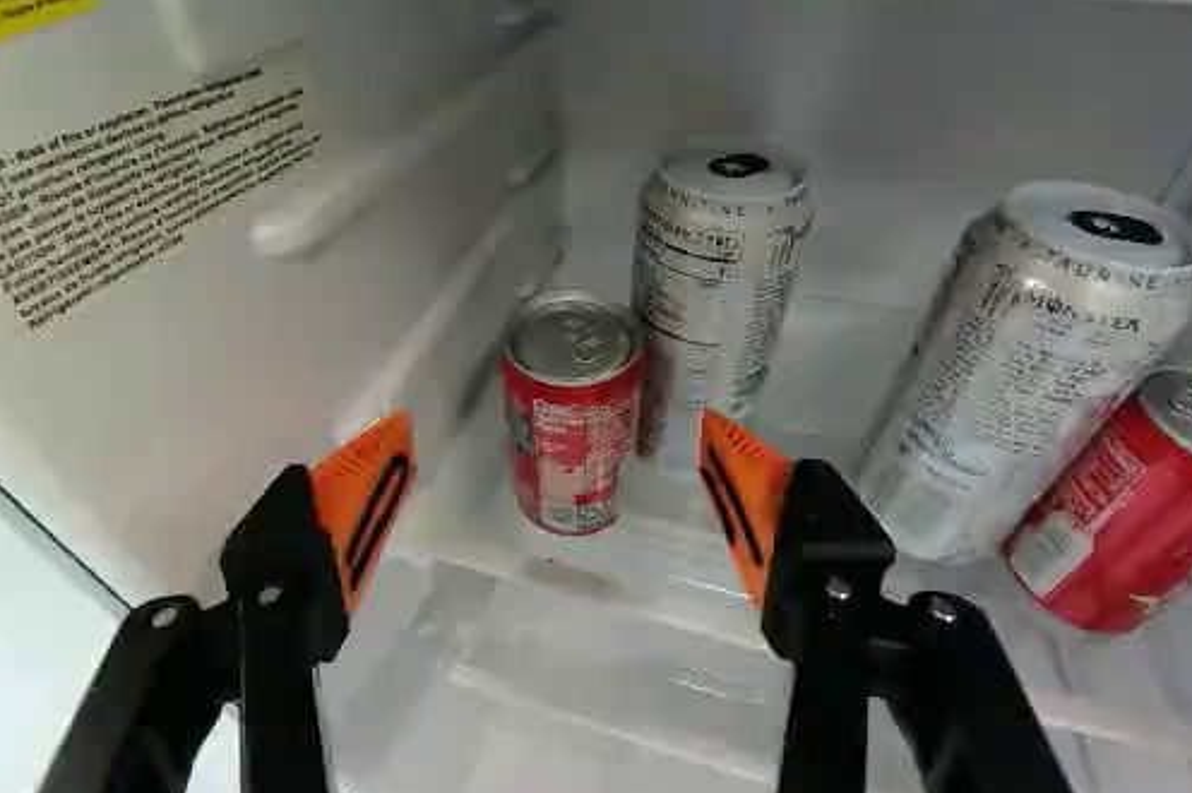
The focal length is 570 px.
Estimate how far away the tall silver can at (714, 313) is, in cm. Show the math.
Real size ≈ 5.9 cm
Opposite edges: (634, 303), (782, 322)
Apparent size = √((782 - 634)² + (322 - 303)²) = 149 px
Distance = focal length · real size / apparent size = 570 · 5.9 / 149 = 22.6 cm
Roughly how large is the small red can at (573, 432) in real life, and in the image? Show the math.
Real size ≈ 11.3 cm
Opposite edges: (573, 291), (573, 534)
Apparent size = 534 - 291 = 243 px
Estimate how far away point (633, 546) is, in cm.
26.9
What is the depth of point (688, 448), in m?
0.27
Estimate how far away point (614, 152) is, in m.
0.41
